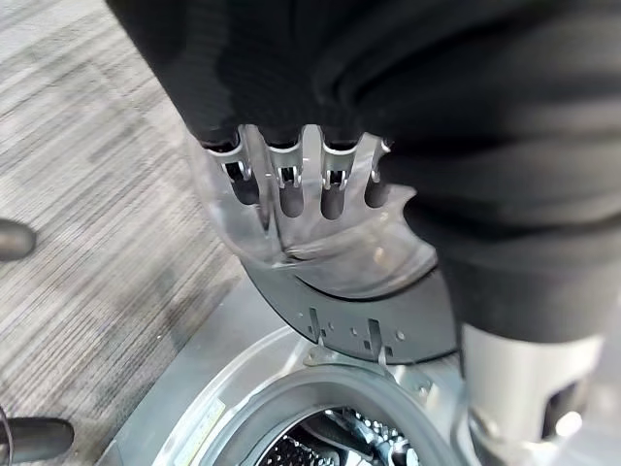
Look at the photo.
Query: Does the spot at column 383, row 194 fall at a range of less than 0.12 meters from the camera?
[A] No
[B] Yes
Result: A
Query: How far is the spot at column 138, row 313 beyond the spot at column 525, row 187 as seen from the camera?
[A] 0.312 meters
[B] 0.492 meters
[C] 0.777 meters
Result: B
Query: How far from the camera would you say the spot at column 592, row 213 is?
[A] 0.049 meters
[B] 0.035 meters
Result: A
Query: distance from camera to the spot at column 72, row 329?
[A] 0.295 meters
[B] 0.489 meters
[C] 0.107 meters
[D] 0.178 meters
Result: B
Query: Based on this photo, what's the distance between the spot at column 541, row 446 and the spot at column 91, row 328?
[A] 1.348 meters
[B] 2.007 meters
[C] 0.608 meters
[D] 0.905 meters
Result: C
